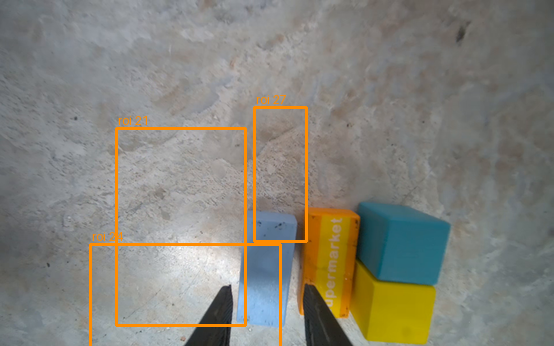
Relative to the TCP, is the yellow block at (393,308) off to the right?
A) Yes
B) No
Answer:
A
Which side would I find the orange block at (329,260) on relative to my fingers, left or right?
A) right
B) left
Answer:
A
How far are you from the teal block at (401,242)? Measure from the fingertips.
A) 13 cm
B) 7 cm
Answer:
B
